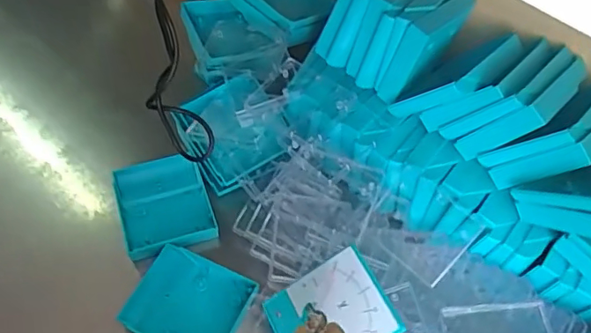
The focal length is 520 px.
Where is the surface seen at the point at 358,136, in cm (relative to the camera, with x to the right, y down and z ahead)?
(6.9, -3.3, 57.3)

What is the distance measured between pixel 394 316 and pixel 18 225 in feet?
2.54

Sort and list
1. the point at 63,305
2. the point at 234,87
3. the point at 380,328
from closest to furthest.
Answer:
the point at 380,328 → the point at 234,87 → the point at 63,305

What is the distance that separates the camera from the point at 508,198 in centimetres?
53.3

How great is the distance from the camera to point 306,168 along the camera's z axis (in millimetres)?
585

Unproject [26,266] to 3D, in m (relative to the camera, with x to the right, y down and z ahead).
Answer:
(-0.502, 0.187, 0.964)

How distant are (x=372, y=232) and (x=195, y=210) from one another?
8.29 inches

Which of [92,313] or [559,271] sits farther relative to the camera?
[92,313]

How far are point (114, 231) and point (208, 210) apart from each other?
0.44 meters

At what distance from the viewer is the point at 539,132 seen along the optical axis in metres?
0.48

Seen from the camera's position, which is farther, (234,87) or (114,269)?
(114,269)

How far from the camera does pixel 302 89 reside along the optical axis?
61.4cm

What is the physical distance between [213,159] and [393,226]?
225 mm

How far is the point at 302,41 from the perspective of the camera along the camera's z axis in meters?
0.67

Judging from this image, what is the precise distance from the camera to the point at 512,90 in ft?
1.61

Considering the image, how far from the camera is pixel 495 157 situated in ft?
1.72

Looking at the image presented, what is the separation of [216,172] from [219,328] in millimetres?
180

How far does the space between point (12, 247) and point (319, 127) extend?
2.274 ft

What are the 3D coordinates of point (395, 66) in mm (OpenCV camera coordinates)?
(107, -107, 560)

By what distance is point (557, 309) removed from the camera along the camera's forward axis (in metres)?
0.51

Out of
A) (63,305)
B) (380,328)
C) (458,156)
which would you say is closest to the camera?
(380,328)

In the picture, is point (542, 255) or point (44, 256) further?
point (44, 256)

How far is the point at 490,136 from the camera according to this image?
20.43 inches
